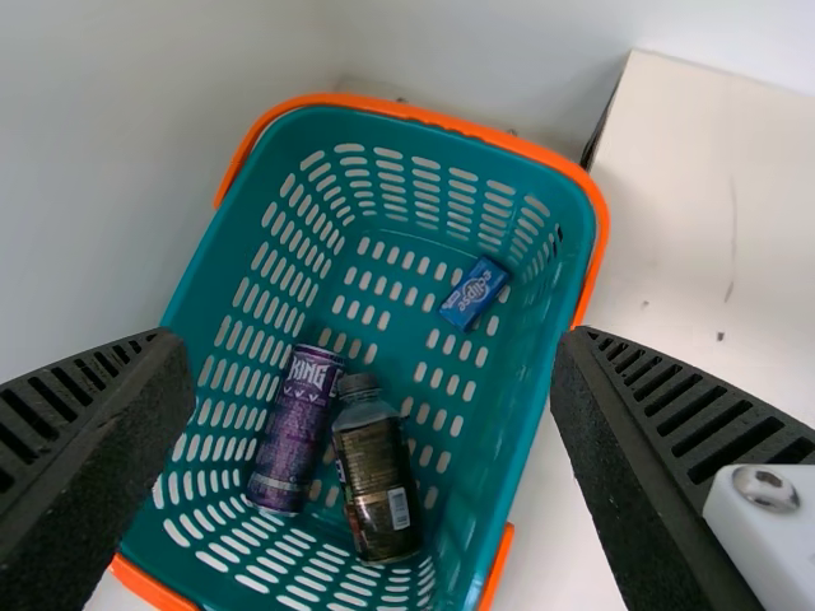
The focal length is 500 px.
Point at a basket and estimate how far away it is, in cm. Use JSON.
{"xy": [363, 203], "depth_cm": 52.0}
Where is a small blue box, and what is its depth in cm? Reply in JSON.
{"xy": [481, 283], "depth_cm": 51.6}
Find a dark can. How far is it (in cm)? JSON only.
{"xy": [298, 423], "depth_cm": 46.3}
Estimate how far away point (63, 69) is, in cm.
30.8
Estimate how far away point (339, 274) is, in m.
0.553
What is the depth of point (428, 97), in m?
0.598
